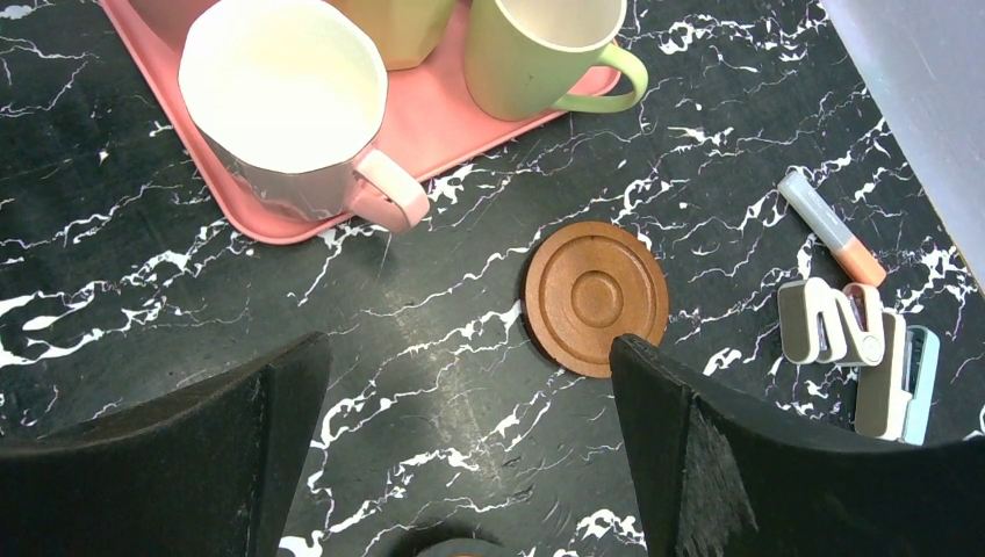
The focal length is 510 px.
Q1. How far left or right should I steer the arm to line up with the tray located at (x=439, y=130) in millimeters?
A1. 26 mm left

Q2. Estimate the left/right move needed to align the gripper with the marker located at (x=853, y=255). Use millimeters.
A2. 307 mm right

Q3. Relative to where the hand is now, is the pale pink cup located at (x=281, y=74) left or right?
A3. Left

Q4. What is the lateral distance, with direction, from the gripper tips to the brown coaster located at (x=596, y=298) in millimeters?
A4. 82 mm right

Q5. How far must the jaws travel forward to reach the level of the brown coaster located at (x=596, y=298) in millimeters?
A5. ~136 mm

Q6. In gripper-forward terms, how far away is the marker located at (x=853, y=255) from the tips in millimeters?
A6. ~196 mm

